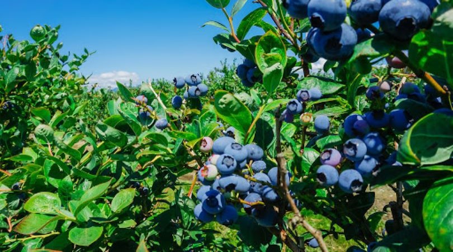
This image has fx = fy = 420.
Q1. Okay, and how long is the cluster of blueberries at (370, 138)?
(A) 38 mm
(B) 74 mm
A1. B

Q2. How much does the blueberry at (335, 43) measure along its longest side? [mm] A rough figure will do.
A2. 19 mm

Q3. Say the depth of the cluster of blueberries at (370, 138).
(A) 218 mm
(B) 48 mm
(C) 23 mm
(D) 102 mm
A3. A

